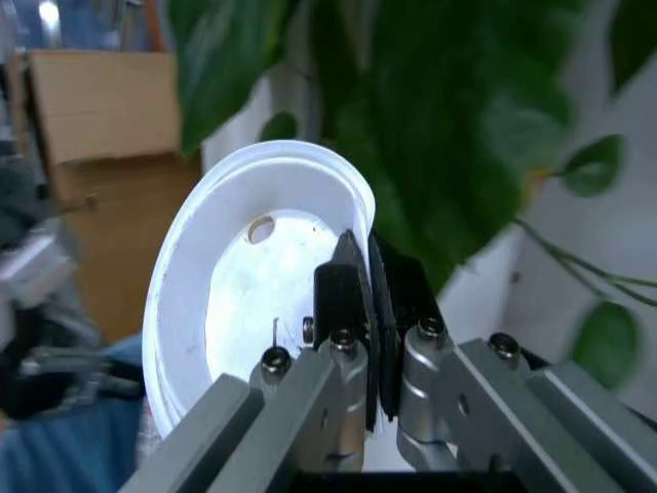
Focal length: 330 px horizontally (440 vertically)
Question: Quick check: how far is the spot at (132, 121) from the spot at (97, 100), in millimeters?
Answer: Looks like 92 mm.

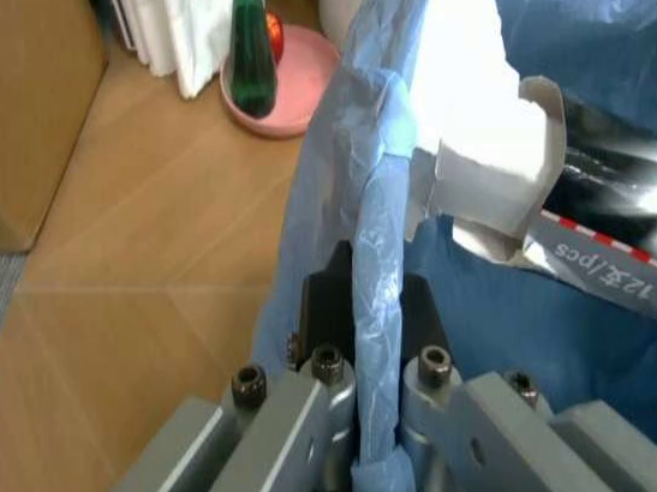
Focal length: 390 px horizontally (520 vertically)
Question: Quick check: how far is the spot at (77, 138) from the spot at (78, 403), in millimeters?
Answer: Looks like 340 mm.

